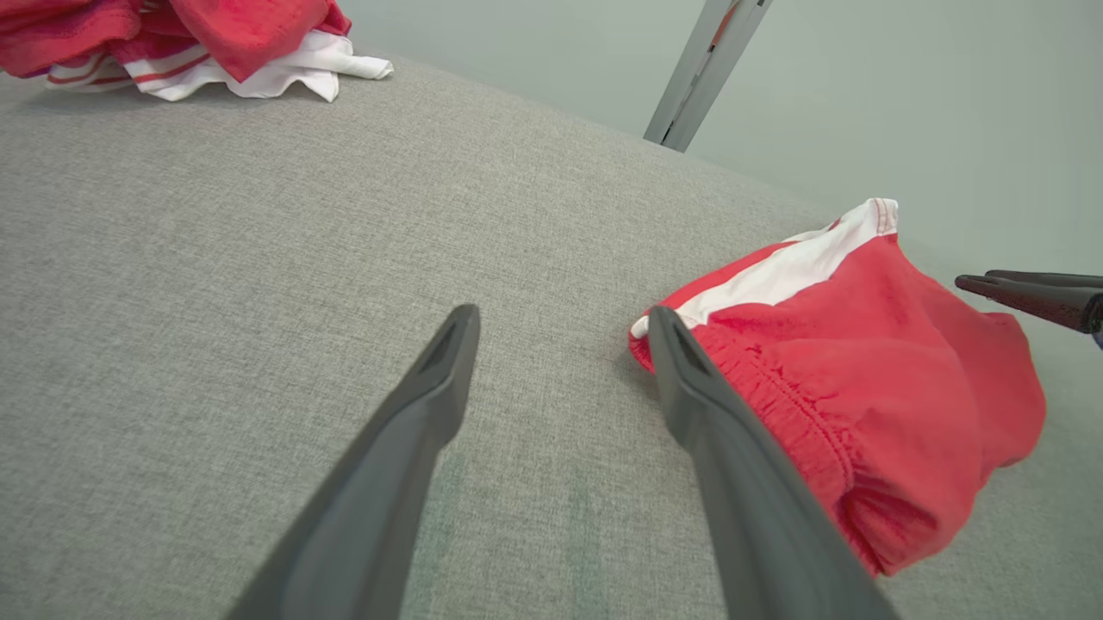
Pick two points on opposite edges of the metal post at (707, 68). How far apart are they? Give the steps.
Real span: about 7.9 cm
Endpoints: (681, 53), (727, 80)
Apparent span = sqrt((727 - 681)^2 + (80 - 53)^2) = 53 px
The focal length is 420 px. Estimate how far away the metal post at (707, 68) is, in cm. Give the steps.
Distance = focal length * real span / apparent span = 420 * 7.9 / 53 = 62.6 cm
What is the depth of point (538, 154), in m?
0.29
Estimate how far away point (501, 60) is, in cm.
60.3
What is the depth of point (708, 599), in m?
0.15
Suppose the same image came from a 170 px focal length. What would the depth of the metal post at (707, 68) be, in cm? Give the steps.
Distance = focal length * real span / apparent span = 170 * 7.9 / 53 = 25.3 cm
